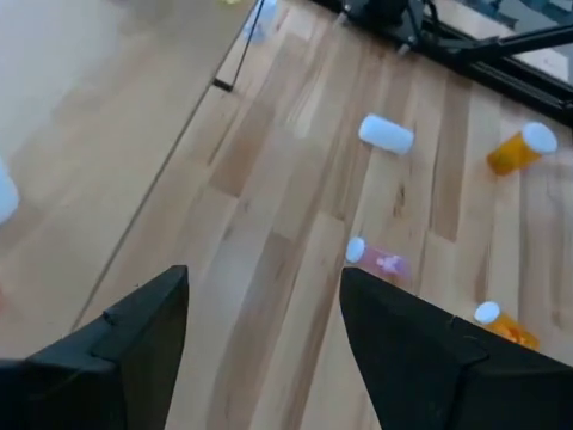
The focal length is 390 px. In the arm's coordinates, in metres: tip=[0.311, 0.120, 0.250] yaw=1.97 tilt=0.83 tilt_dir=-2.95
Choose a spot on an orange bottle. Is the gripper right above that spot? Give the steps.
Orange bottle: at (494, 320)
Spot straight below the gripper: (183, 370)
Gap right in the picture ≈ 0.333 m
Gap up in the picture ≈ 0.054 m
Picture right, in the arm's axes = (cos(yaw), sin(yaw)) = (cos(1.97), sin(1.97)) = (-0.389, 0.921)
Picture up, in the arm's axes = (-sin(yaw), cos(yaw)) = (-0.921, -0.389)
Move = gap right * picture right + gap up * picture up = 0.333 * (-0.389, 0.921) + 0.054 * (-0.921, -0.389) = (-0.179, 0.286) m
Goal = tip + move = (0.311, 0.120) + (-0.179, 0.286) = (0.132, 0.406) m
Distance to move = sqrt((-0.179)^2 + 0.286^2) = 0.337 m
Lined up (within 0.02 m)? 0.337 >= 0.02, so no
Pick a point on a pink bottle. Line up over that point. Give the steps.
Pink bottle: at (386, 264)
Spot straight below the gripper: (183, 370)
Gap right in the picture ≈ 0.215 m
Gap up in the picture ≈ 0.111 m
Picture right, in the arm's axes = (cos(yaw), sin(yaw)) = (cos(1.97), sin(1.97)) = (-0.389, 0.921)
Picture up, in the arm's axes = (-sin(yaw), cos(yaw)) = (-0.921, -0.389)
Move = gap right * picture right + gap up * picture up = 0.215 * (-0.389, 0.921) + 0.111 * (-0.921, -0.389) = (-0.186, 0.155) m
Goal = tip + move = (0.311, 0.120) + (-0.186, 0.155) = (0.125, 0.275) m
Distance to move = sqrt((-0.186)^2 + 0.155^2) = 0.242 m
Lined up already (within 0.02 m)? 0.242 >= 0.02, so no
